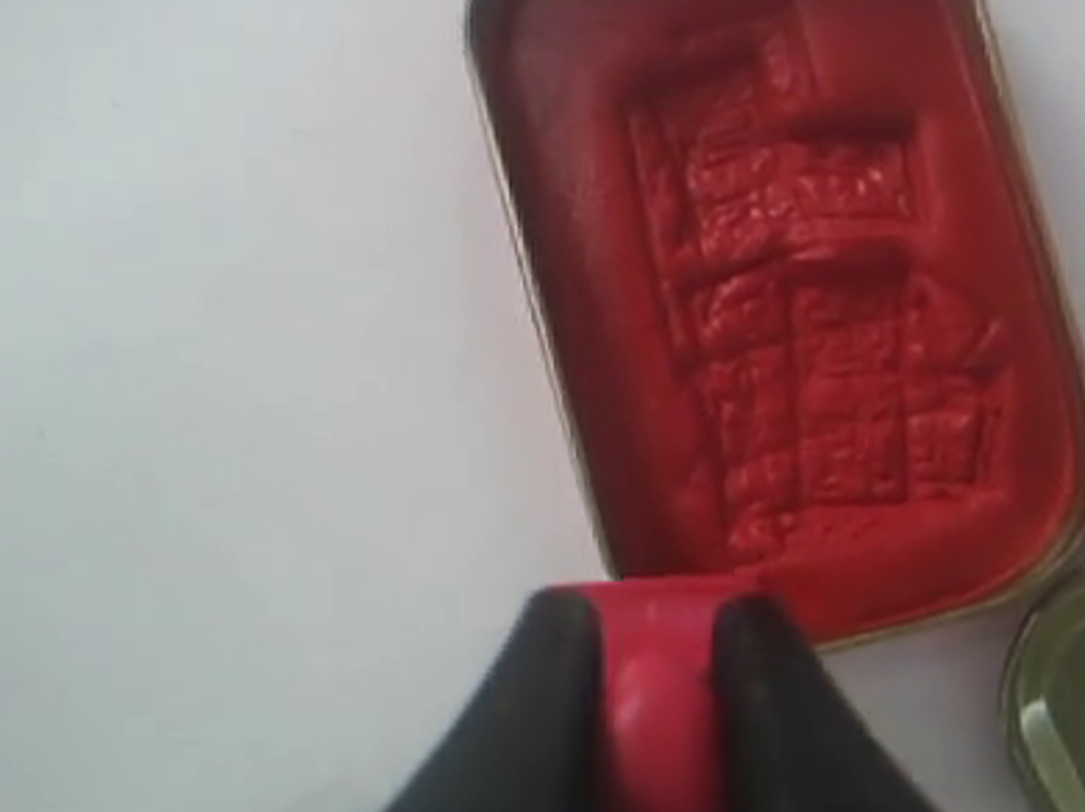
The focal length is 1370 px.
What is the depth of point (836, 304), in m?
0.218
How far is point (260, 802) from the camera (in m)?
0.237
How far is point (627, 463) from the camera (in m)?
0.219
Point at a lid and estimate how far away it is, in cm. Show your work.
Pixel: (785, 246)
Opposite edges: (539, 310), (1024, 174)
Size in the image = √((1024 − 539)² + (310 − 174)²) = 504 px
Actual size ≈ 8.0 cm
Distance from the camera = focal length × actual size / size in the image = 1370 × 8.0 / 504 = 21.7 cm
